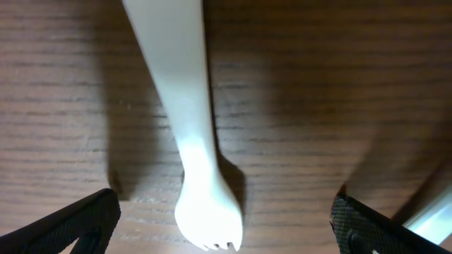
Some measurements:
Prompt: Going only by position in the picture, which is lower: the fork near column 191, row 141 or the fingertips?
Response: The fingertips.

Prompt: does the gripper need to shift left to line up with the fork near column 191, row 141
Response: Yes.

